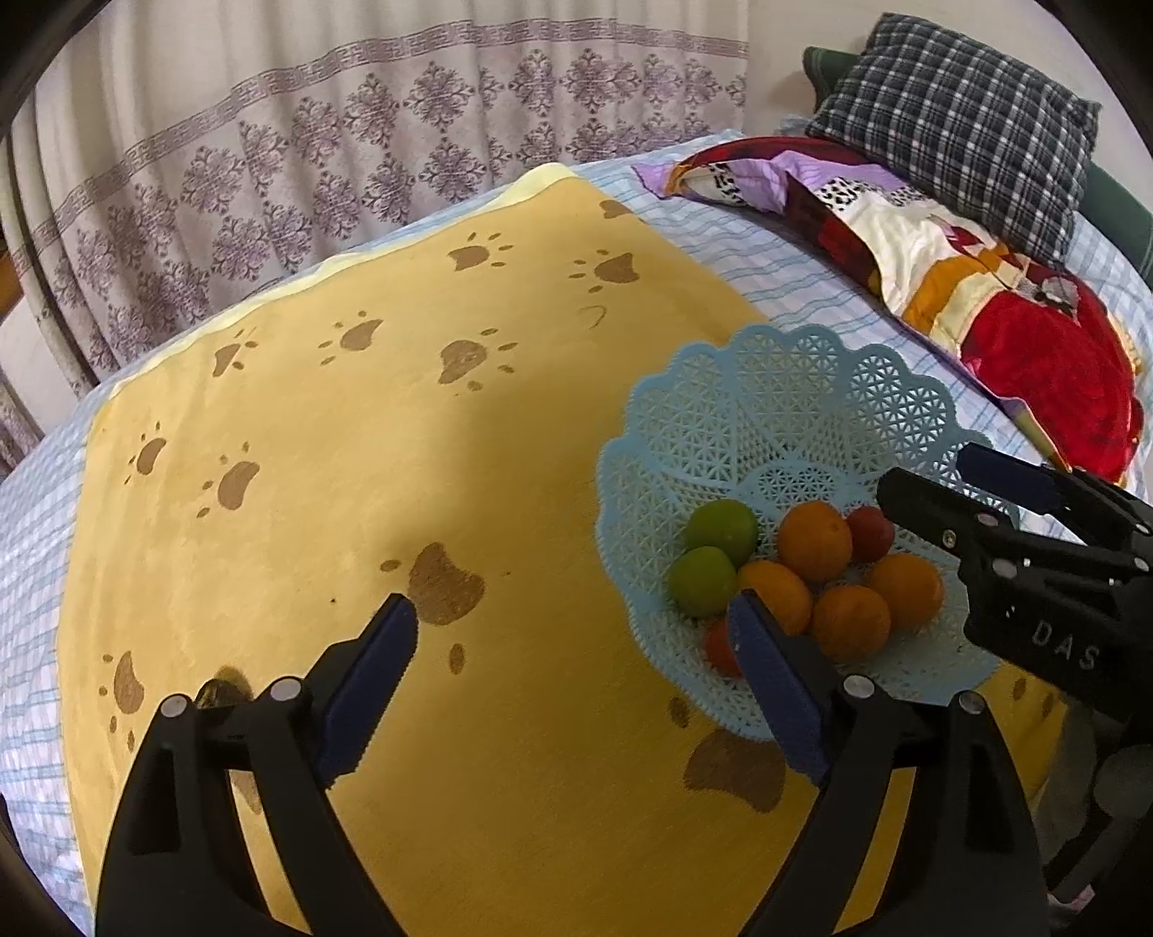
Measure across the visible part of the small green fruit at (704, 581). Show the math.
True size ≈ 2.8 cm
Endpoints: (673, 598), (734, 567)
Size in pixels = sqrt((734 - 673)^2 + (598 - 567)^2) = 68 px
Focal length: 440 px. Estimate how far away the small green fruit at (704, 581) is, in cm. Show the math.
Depth = focal length * true size / size in pixels = 440 * 2.8 / 68 = 18.1 cm
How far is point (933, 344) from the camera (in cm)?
26.7
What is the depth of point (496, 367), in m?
0.292
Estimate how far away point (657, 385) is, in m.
0.211
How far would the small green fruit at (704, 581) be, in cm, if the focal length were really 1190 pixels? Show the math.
Depth = focal length * true size / size in pixels = 1190 * 2.8 / 68 = 49.0 cm
